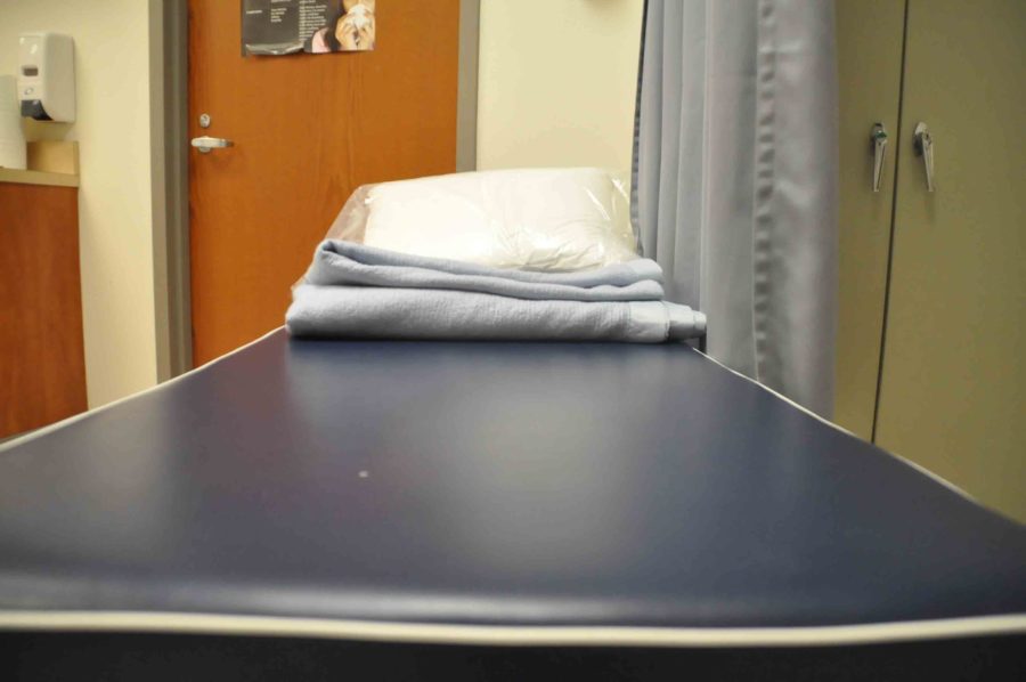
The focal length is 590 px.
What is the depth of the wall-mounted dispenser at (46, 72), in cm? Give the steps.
Endpoints: (47, 32), (46, 121)
True span ≈ 23.2 cm
Apparent span = √((47 - 46)² + (121 - 32)²) = 89 px
Distance from the camera = focal length × true span / apparent span = 590 × 23.2 / 89 = 153.8 cm
